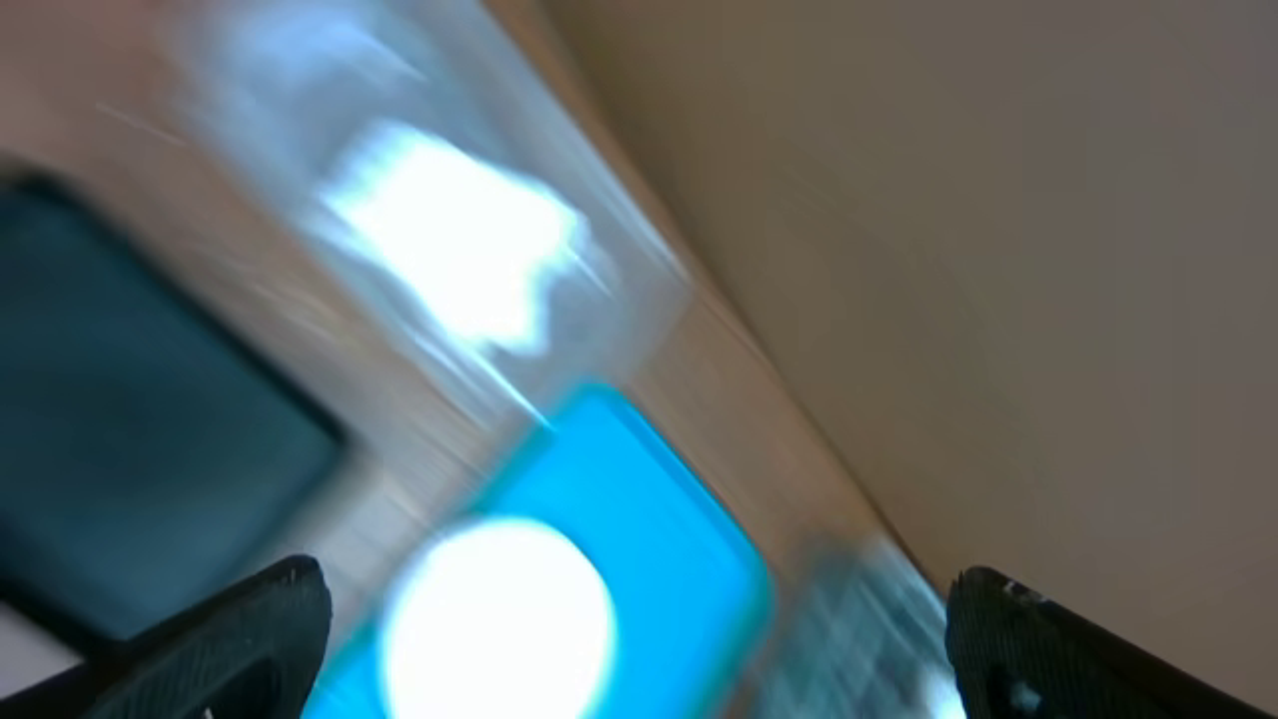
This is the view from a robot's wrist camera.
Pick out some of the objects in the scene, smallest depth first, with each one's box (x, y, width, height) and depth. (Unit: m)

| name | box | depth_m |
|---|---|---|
| gray plastic object | [172, 0, 517, 421] | 0.512 |
| white round object | [381, 519, 234, 200] | 0.523 |
| gray plastic object | [753, 541, 211, 178] | 0.665 |

